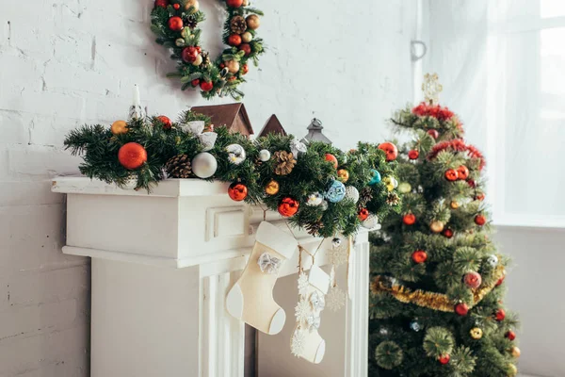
[request] ok so the gold tinsel garland at 431,296 and the miniature house decoration at 228,117, which one is further away from the camera in this shot
[reply] The gold tinsel garland
